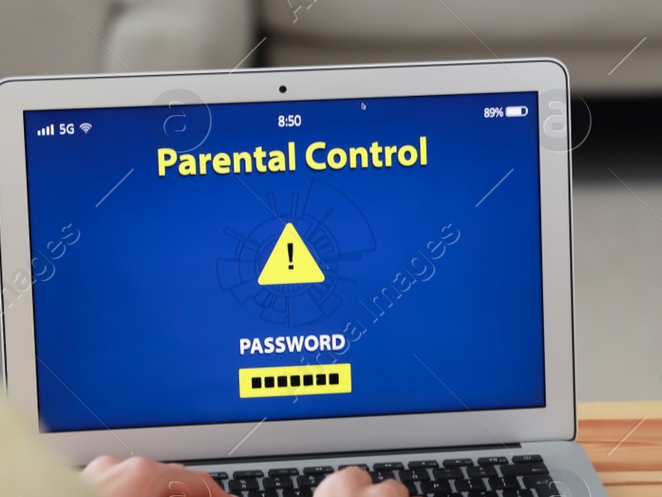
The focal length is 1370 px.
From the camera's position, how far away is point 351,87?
98 centimetres

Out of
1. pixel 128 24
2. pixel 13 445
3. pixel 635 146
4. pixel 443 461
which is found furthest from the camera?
pixel 635 146

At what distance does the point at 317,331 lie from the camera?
3.14ft

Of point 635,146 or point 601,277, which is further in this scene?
point 635,146

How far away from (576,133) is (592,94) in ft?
0.76

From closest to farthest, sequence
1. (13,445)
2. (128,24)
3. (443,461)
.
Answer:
1. (13,445)
2. (443,461)
3. (128,24)

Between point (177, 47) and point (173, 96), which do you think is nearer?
point (173, 96)

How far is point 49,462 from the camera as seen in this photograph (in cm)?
43

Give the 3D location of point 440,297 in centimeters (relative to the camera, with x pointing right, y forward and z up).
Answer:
(8, 96, -3)

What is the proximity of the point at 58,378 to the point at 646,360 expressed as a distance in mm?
1589

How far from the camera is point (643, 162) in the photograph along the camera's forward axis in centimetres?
330

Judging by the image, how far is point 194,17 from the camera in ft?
8.92

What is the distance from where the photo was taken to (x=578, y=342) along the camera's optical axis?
2436mm

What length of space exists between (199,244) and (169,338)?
70 mm

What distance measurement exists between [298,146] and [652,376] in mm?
1481

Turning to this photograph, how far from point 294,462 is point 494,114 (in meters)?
0.28

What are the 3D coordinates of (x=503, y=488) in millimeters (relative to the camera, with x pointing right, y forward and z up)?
(113, 891, -158)

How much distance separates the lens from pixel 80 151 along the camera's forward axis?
3.17 ft

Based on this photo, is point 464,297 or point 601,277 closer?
point 464,297

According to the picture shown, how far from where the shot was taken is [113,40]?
8.50 feet

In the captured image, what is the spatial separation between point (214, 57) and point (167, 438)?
1.86m

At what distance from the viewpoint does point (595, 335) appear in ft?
8.03

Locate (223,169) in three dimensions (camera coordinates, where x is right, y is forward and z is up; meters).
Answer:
(-0.07, 0.96, 0.05)
